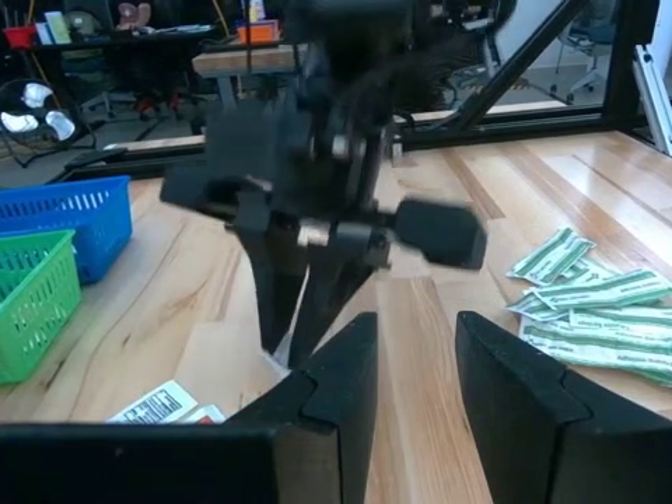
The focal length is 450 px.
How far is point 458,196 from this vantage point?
45.6 centimetres

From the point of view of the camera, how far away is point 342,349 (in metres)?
0.083

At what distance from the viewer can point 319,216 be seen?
0.700 feet

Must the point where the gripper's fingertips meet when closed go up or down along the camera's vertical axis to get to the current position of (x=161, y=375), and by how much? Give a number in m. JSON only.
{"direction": "down", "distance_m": 0.056}

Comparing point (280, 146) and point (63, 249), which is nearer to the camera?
point (280, 146)

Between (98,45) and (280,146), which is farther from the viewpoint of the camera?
(98,45)

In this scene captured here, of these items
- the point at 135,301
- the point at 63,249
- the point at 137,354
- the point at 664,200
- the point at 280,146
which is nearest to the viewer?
the point at 280,146

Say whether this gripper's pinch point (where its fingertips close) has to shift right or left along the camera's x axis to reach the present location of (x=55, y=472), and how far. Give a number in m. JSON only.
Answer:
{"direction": "left", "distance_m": 0.043}

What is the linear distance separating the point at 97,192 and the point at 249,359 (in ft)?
0.866

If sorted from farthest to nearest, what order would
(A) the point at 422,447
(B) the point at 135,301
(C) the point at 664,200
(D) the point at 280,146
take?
(C) the point at 664,200, (B) the point at 135,301, (A) the point at 422,447, (D) the point at 280,146

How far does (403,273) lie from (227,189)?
158 millimetres

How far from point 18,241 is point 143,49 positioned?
3705 millimetres

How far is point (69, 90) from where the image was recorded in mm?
3658

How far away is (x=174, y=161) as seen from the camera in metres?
0.618

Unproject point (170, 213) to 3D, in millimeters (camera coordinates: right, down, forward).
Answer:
(-176, -41, 505)

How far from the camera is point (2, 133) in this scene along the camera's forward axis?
3546 millimetres

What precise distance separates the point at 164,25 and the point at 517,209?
384.5 centimetres

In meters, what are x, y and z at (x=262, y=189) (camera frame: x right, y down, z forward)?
(-0.033, -0.028, 0.210)

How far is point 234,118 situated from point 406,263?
20.5 cm

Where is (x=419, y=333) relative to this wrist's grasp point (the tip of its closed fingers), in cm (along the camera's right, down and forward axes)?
(3.4, 3.3, 18.0)

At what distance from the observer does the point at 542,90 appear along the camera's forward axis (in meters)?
3.266

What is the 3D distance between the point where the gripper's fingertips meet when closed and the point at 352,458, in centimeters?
4.6

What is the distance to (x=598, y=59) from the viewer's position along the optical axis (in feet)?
10.875

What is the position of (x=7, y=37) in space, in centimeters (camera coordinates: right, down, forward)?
(-241.6, -159.1, 358.3)

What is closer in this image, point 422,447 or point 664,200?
point 422,447

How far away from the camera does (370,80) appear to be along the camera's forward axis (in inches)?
8.01
